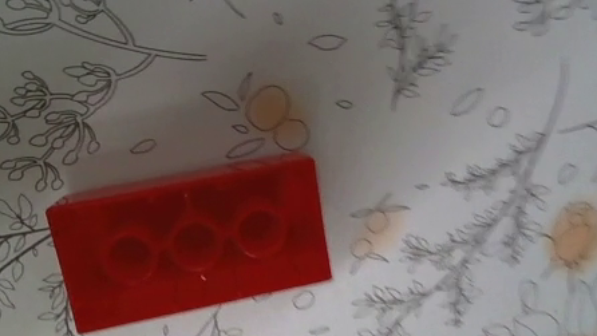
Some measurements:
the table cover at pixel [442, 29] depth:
14.7 centimetres.
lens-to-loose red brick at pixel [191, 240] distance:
12.6 centimetres.
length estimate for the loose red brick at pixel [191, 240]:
6.3 centimetres.
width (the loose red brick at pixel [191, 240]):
3.3 centimetres.
